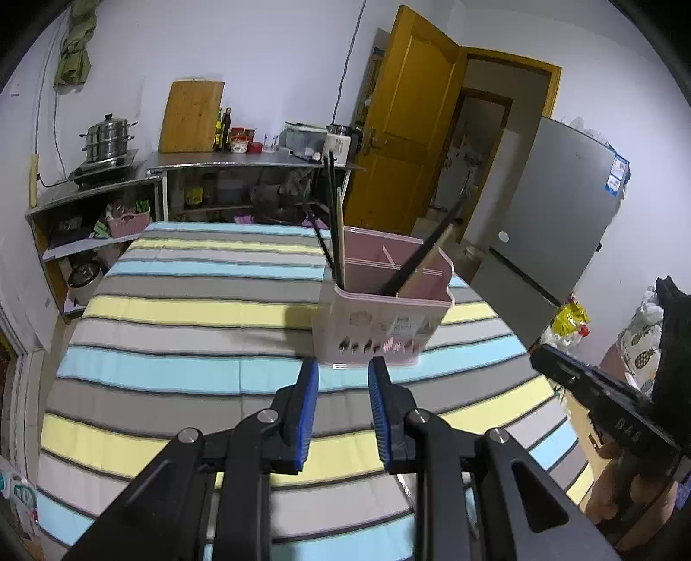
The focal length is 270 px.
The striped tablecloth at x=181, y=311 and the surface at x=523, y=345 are 1.388 m apart.
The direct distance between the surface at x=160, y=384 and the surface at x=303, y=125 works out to 1.566 m.
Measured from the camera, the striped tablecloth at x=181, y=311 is 0.317 m away.
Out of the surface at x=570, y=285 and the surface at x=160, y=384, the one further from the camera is the surface at x=570, y=285.
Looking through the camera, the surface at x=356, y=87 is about 1.470 m away.
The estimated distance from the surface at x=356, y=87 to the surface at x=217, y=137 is 1.044 m.
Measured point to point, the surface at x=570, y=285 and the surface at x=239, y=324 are 1.272 m apart.
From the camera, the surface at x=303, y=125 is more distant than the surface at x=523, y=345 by 0.242 m.
